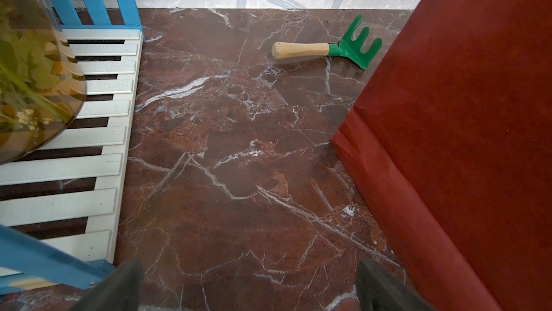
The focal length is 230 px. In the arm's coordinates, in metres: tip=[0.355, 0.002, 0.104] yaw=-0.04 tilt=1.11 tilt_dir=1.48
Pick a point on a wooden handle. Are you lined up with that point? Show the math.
Wooden handle: pixel (284, 50)
Spot straight below the gripper: (236, 295)
Gap right in the image ~ 0.058 m
Gap up in the image ~ 0.267 m
Image right, in the arm's axes = (cos(yaw), sin(yaw)) = (cos(-0.04), sin(-0.04)) = (0.999, -0.040)
Image up, in the arm's axes = (-sin(yaw), cos(yaw)) = (0.040, 0.999)
Move = gap right * image right + gap up * image up = 0.058 * (0.999, -0.040) + 0.267 * (0.040, 0.999) = (0.069, 0.264) m
Goal = tip + move = (0.355, 0.002) + (0.069, 0.264) = (0.424, 0.266) m
Distance to move = sqrt(0.069**2 + 0.264**2) = 0.273 m
Lined up (within 0.02 m)? 0.273 >= 0.02, so no
